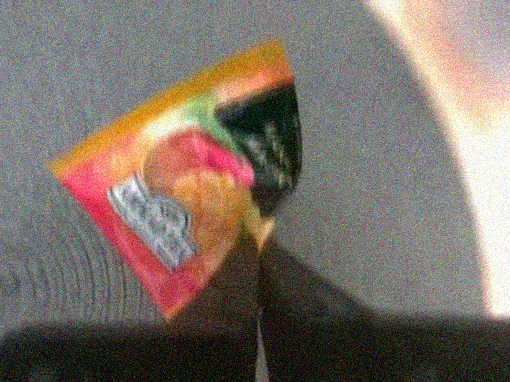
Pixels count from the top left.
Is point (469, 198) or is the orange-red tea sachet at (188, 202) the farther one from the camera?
Point (469, 198).
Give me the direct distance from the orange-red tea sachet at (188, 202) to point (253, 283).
Approximately 1.4 inches.
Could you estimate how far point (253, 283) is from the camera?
Approximately 2.9 inches.
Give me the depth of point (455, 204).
Approximately 5.6 inches.
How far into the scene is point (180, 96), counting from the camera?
Approximately 3.7 inches.
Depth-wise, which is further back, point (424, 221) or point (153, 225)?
Point (424, 221).
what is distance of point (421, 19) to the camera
Approximately 6.1 inches.
